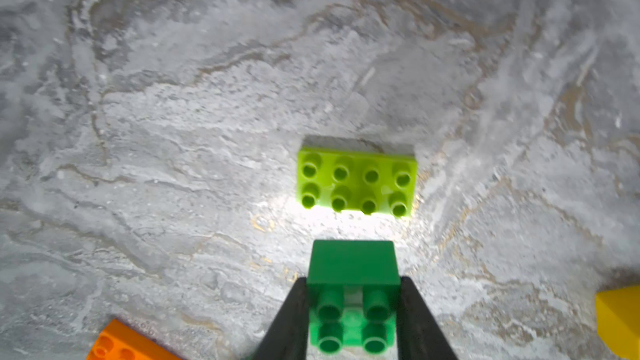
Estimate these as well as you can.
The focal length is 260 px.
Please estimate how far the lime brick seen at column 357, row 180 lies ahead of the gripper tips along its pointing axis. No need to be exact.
5 cm.
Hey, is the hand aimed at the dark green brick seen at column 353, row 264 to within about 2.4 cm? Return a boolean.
True
